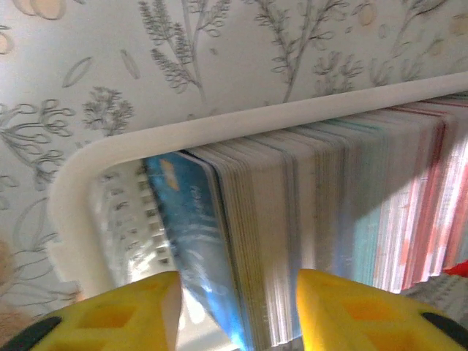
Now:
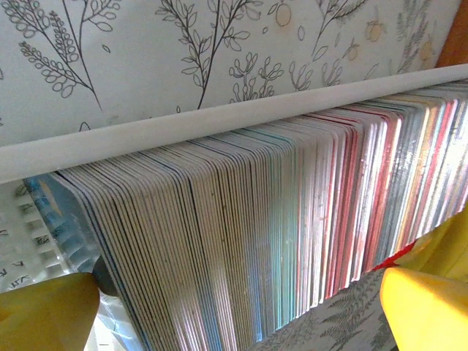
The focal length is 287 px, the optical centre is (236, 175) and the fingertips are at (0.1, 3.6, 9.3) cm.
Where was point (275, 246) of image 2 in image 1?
[358, 228]
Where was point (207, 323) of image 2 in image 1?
[291, 294]
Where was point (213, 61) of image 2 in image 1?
[300, 60]
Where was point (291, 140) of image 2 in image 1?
[381, 129]
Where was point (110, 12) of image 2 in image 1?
[219, 20]
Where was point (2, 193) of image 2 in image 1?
[129, 170]
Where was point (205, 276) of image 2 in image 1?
[296, 248]
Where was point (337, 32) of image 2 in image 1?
[420, 28]
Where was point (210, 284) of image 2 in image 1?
[300, 256]
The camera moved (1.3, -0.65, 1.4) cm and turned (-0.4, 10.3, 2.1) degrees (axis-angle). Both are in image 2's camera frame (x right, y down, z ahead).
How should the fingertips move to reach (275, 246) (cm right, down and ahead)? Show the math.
Match in image 1: (358, 228)
Lens distortion: small
Corrected for the turn = (358, 228) rotated by (0.4, -10.3, -2.1) degrees = (302, 220)
Parallax in x = 302 - 275 = 27 px
Pixels from centre = 302 - 236 = 66 px
Depth = (focal length · move right - pixels from centre · move ahead) / parallax = (287 · 1.3 - 66 · 1.4) / 27 = (373.1 - 92.4) / 27 = 280.7 / 27 = 10.4 cm
Right of the camera = (x - centre x) · depth / focal length = (275 - 236) · 10.4 / 287 = 1.4 cm
Down from the camera = (y - centre y) · depth / focal length = (246 - 175) · 10.4 / 287 = 2.6 cm
From the fingertips = (right, down, depth) - fingertips = (1.4, 2.6, 10.4) - (0.1, 3.6, 9.3) = (1.3, -1.0, 1.1) cm
Between the fingers? maybe
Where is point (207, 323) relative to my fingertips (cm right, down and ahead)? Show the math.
Match in image 1: (291, 294)
Lens distortion: small
Corrected for the turn = (291, 294) rotated by (0.4, -10.3, -2.1) degrees = (243, 288)
Parallax in x = 243 - 207 = 36 px
Pixels from centre = 243 - 236 = 7 px
Depth = (focal length · move right - pixels from centre · move ahead) / parallax = (287 · 1.3 - 7 · 1.4) / 36 = (373.1 - 9.8) / 36 = 363.3 / 36 = 10.1 cm
Right of the camera = (x - centre x) · depth / focal length = (207 - 236) · 10.1 / 287 = -1.0 cm
Down from the camera = (y - centre y) · depth / focal length = (323 - 175) · 10.1 / 287 = 5.2 cm
From the fingertips = (right, down, depth) - fingertips = (-1.0, 5.2, 10.1) - (0.1, 3.6, 9.3) = (-1.1, 1.6, 0.8) cm
Between the fingers? no
